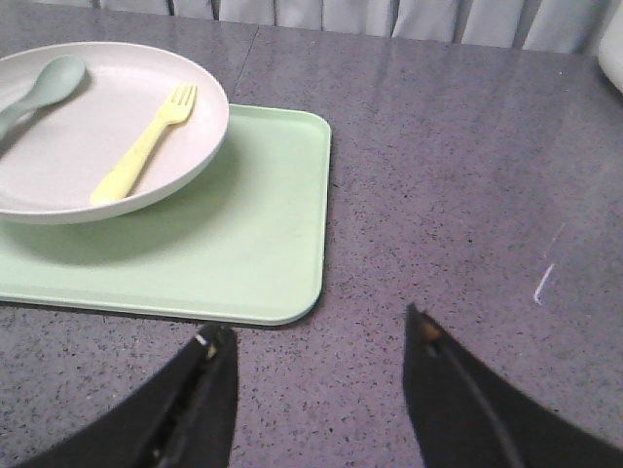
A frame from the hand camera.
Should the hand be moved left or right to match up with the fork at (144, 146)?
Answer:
left
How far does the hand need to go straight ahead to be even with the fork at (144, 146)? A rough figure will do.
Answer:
approximately 323 mm
